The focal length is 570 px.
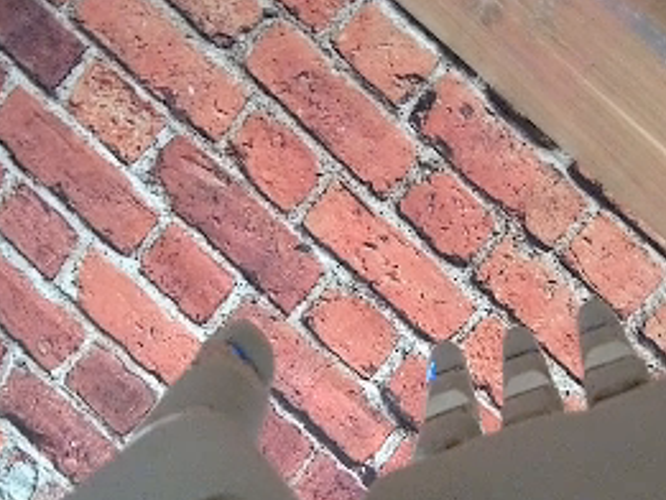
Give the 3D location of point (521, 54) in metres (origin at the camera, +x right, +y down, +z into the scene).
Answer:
(0.135, -0.127, 0.388)

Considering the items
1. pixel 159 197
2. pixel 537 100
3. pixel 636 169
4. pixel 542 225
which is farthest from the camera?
pixel 159 197

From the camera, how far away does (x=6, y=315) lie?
2.108 ft

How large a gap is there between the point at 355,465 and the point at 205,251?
9.52 inches

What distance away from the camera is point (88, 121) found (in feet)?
2.006

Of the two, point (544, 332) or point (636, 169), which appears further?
point (544, 332)

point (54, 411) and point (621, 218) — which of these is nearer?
point (621, 218)

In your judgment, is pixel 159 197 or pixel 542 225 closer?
pixel 542 225

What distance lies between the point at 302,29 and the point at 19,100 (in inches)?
11.13

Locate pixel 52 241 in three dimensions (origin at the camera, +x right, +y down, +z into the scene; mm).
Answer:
(-263, -6, 625)

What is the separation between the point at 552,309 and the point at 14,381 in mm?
541

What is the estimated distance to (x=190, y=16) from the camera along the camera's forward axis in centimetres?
58.3

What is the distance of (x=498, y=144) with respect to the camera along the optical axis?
1.680 ft

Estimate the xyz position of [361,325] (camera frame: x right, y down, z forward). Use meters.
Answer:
(0.031, 0.067, 0.550)

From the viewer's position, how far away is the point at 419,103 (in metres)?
0.529

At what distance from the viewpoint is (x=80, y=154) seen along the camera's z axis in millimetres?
615

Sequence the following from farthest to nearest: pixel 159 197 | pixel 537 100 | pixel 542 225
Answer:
pixel 159 197
pixel 542 225
pixel 537 100

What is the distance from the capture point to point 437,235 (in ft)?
1.737

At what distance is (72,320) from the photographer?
624 mm

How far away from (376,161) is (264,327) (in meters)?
0.184

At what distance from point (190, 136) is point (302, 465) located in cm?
31.3

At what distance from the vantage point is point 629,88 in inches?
11.48

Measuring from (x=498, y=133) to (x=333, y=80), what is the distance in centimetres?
16.1
